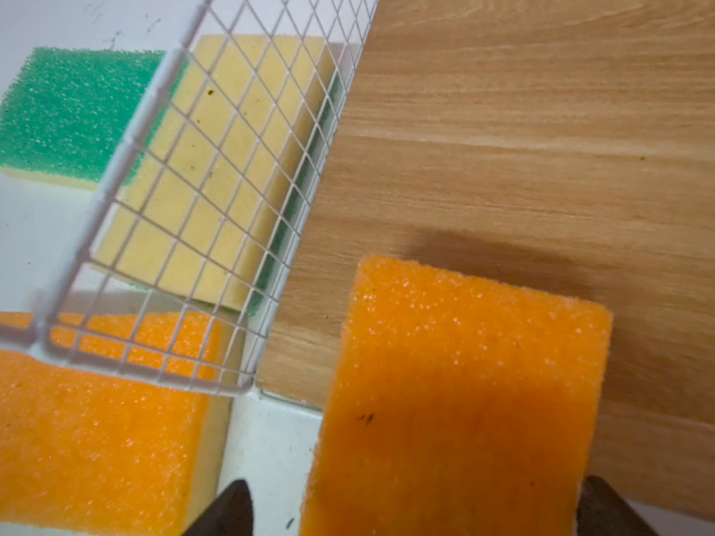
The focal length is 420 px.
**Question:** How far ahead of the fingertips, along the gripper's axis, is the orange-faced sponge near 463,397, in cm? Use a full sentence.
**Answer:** In the pointing direction, the distance still to close between the jaws and the orange-faced sponge near 463,397 is 1.9 centimetres.

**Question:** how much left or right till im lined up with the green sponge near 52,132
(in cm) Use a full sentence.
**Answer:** Seen from the wrist camera, the green sponge near 52,132 is offset from the fingertips by 17.3 centimetres to the left.

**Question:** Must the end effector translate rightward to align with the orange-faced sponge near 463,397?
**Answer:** yes

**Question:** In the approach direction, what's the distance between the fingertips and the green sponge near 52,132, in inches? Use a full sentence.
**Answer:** Along the tool axis, the green sponge near 52,132 sits beyond the tool tip by 6.0 inches.

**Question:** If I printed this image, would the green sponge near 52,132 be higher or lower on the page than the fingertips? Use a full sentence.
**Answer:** The green sponge near 52,132 is higher in the image.

